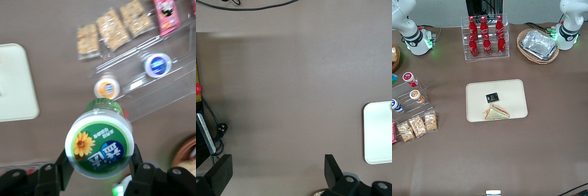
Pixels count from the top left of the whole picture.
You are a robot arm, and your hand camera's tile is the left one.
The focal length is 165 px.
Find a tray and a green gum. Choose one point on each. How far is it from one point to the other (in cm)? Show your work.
Tray: pixel (13, 98), depth ≈ 58.6 cm
Green gum: pixel (99, 142), depth ≈ 13.1 cm
Gap in the image plane ≈ 34.7 cm
Depth gap = 58.6 - 13.1 = 45.5 cm
Straight-line distance = √(gap in the image plane² + depth gap²) = √(34.7² + 45.5²) = 57.2 cm
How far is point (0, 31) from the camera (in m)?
0.531
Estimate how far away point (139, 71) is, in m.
0.555
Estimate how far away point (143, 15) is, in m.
0.474
